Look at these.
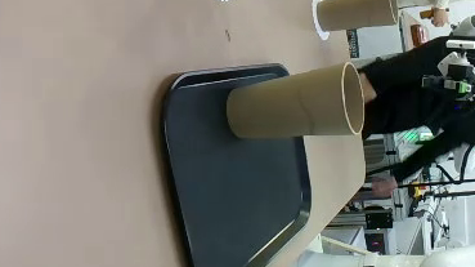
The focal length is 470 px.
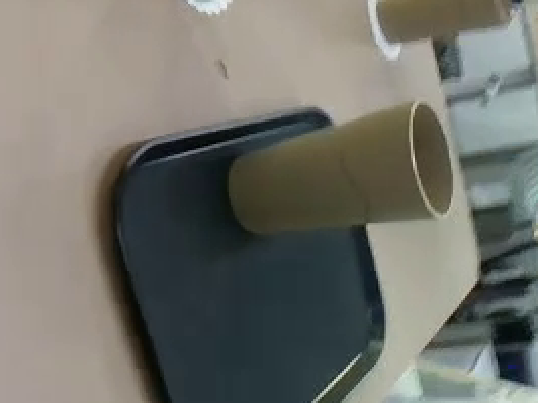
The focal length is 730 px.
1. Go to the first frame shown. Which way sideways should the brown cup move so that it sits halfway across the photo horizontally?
left
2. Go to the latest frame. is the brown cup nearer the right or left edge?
right
